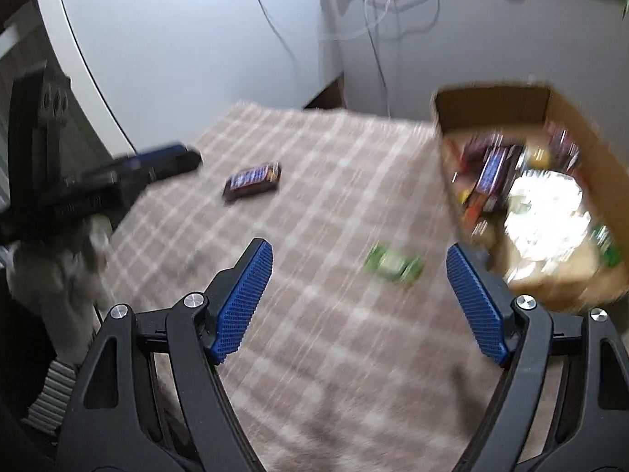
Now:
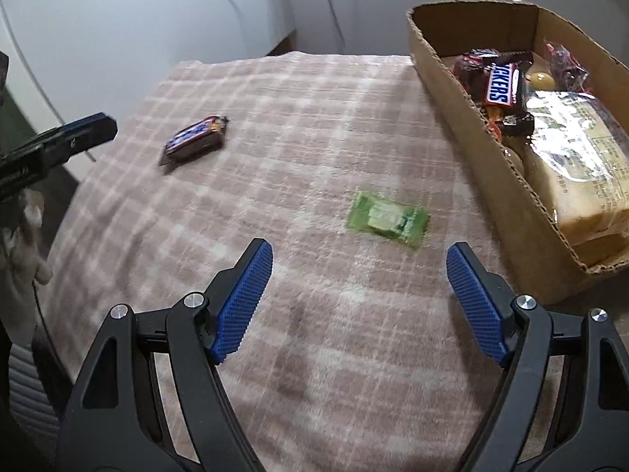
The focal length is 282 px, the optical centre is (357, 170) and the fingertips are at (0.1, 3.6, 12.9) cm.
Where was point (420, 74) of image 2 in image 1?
[438, 148]
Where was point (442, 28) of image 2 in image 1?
[459, 111]
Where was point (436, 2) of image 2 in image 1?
[456, 88]
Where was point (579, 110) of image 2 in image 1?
[555, 193]
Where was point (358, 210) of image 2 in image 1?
[374, 255]
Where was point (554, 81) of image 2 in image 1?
[548, 161]
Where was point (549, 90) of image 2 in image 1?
[541, 169]
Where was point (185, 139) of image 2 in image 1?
[245, 182]
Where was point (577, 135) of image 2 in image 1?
[545, 215]
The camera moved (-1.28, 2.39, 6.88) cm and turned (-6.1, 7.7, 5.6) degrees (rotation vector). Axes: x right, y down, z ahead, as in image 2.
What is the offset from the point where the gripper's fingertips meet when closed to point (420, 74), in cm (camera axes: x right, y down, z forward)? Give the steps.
Same point in image 1: (438, 148)
Lens distortion: too large to triangulate
Estimated depth ≈ 24.7 cm
Right of the camera ≈ 5.8 cm
Down from the camera ≈ -8.9 cm
Offset = (right, down, depth) - fingertips = (5.8, -8.9, 24.7) - (0.1, 3.6, 12.9) = (5.7, -12.5, 11.8) cm
Between the fingers? no
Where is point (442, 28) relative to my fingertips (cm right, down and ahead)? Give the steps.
Same point in image 1: (459, 111)
Lens distortion: too large to triangulate
Estimated depth ≈ 24.7 cm
Right of the camera ≈ 8.5 cm
Down from the camera ≈ -14.2 cm
Offset = (right, down, depth) - fingertips = (8.5, -14.2, 24.7) - (0.1, 3.6, 12.9) = (8.4, -17.8, 11.8) cm
Between the fingers? no
